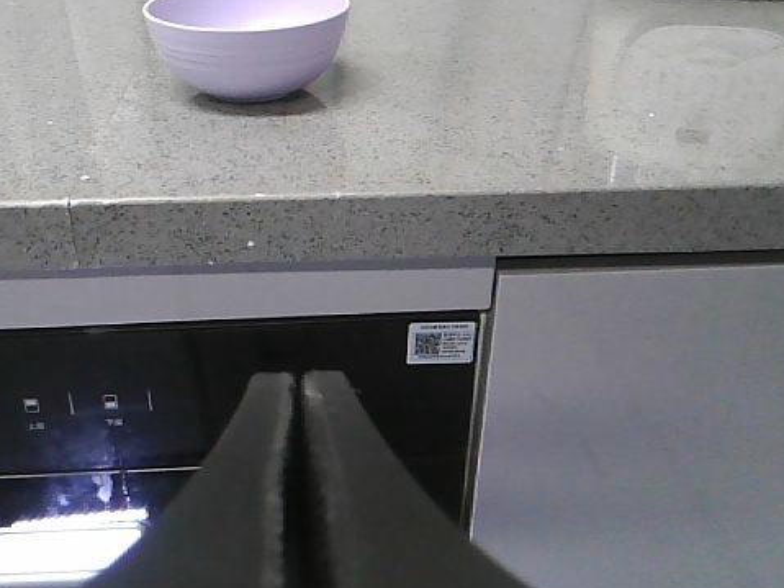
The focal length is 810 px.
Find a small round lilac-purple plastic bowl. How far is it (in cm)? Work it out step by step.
Position in the image: (256, 41)
Opposite edges: (154, 40), (341, 40)
Size in the image = 341 − 154 = 187 px
Actual size ≈ 11.7 cm
Distance = focal length × actual size ÷ size in the image = 810 × 11.7 ÷ 187 = 50.7 cm
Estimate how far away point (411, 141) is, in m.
0.475
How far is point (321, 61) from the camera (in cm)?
51.7
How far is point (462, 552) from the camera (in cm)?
7.4
